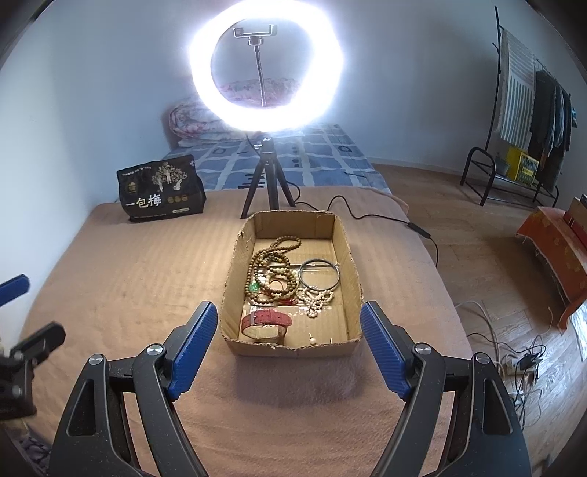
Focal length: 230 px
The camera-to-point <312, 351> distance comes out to 0.23 m.
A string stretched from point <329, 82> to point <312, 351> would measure 0.38 m.
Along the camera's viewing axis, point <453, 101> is 1.18 m out.
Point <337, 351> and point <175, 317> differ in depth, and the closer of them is point <337, 351>.
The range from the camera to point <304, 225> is 0.43 m.
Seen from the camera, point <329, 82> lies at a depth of 0.29 m.
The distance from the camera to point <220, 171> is 0.76 m.
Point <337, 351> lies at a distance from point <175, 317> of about 0.25 m.
